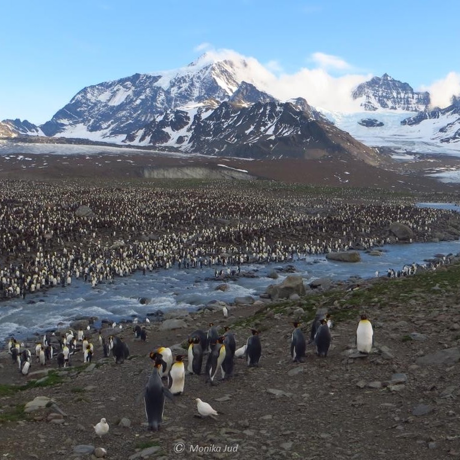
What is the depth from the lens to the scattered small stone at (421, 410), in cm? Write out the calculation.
Edge pixels: (412, 412), (433, 406)
Actual span across the line of sight ≈ 35.5 cm
Span in the image = √((433 - 412)² + (412 - 406)²) = 22 px
Focal length ≈ 480 px
Distance from the camera = focal length × actual span / span in the image = 480 × 35.5 / 22 = 774.5 cm
